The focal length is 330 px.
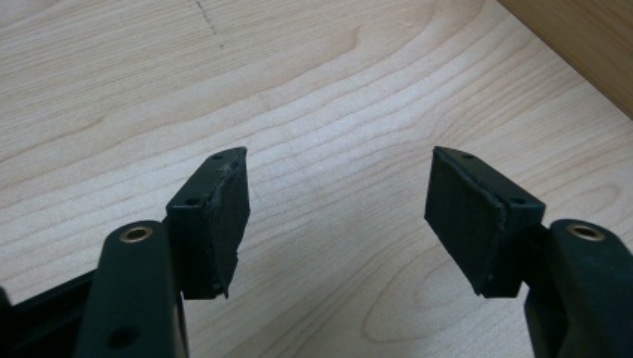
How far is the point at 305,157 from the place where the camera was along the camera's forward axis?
13.9 centimetres

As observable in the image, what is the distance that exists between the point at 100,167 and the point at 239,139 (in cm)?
5.7

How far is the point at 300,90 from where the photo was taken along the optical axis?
0.154 meters

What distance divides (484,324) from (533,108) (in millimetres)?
106

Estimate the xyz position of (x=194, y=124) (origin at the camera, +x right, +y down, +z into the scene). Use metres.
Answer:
(-0.054, -0.024, 0.143)

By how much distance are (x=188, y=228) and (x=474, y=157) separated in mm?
80

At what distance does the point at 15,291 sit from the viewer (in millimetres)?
111

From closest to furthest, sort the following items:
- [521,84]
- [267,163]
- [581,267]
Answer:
[581,267] → [267,163] → [521,84]

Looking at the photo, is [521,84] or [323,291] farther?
[521,84]

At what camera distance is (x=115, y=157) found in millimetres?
135

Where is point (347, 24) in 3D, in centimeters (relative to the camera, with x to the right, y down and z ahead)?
(1.6, -8.4, 17.5)

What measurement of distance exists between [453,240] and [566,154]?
9.6 cm

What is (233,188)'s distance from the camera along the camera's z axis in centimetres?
9.0

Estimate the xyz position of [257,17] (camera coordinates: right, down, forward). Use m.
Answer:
(-0.032, -0.088, 0.175)

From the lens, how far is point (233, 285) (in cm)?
11.5

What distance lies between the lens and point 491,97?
0.157 metres

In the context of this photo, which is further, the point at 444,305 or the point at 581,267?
the point at 444,305

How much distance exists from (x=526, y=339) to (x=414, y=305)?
0.130ft

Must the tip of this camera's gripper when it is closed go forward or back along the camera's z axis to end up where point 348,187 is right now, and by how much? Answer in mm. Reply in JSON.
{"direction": "forward", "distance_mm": 22}

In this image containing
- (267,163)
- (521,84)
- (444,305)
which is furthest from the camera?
(521,84)

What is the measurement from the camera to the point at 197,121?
0.473ft

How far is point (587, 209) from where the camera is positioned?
0.440 ft

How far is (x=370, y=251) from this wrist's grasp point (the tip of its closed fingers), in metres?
0.030

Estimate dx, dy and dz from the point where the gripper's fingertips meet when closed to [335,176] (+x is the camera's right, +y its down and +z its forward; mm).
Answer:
(-2, -3, 24)

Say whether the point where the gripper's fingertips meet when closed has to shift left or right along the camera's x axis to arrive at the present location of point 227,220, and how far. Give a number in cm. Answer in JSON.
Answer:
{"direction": "left", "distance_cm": 3.3}

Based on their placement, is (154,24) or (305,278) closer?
(305,278)
